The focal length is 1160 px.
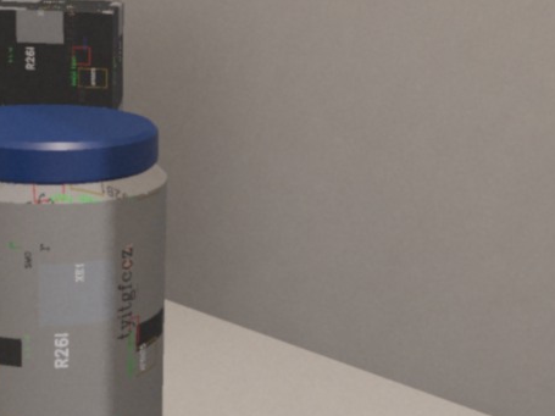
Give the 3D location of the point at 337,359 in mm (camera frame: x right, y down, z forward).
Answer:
(31, 78, 593)

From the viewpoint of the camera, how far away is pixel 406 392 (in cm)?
55.8

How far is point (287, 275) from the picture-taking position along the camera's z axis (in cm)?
60.6

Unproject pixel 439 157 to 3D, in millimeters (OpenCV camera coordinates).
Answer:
(74, -23, 532)

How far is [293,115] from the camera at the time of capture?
58.6cm

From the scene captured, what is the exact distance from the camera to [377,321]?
22.48 inches

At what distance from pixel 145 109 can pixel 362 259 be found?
167 mm

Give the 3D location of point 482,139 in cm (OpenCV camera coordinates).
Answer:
(9.1, -3.0, 51.5)

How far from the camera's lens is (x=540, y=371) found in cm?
51.4

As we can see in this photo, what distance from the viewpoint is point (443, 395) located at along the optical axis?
0.55 meters

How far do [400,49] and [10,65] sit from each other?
0.608 feet

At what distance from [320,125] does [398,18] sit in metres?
0.07

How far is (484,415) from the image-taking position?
0.54 metres

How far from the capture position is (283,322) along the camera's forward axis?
61.3 cm

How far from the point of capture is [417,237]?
0.55m
